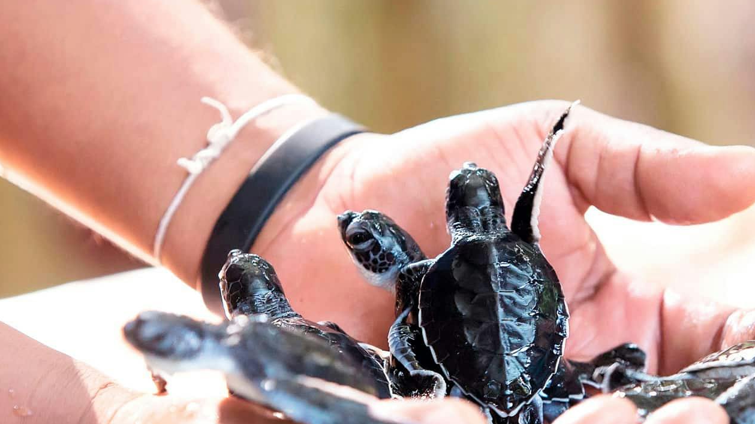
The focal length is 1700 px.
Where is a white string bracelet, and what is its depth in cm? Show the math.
Position in the image: (213, 151)
Edge pixels: (152, 253), (285, 94)
Size in the image = √((285 - 152)² + (253 - 94)²) = 207 px
Physical size ≈ 6.0 cm
Distance = focal length × physical size / size in the image = 1700 × 6.0 / 207 = 49.3 cm
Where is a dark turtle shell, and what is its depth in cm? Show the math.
Position in the image: (494, 320)
Edge pixels: (472, 239), (516, 411)
Size in the image = √((516 - 472)² + (411 - 239)²) = 178 px
Physical size ≈ 4.4 cm
Distance = focal length × physical size / size in the image = 1700 × 4.4 / 178 = 42.0 cm
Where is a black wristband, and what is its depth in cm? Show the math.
Position in the image: (266, 194)
Edge pixels: (199, 283), (331, 113)
Size in the image = √((331 - 199)² + (283 - 113)²) = 215 px
Physical size ≈ 6.2 cm
Distance = focal length × physical size / size in the image = 1700 × 6.2 / 215 = 49.0 cm
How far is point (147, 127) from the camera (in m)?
0.497
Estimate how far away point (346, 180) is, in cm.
48.8
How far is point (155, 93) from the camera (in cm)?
49.9
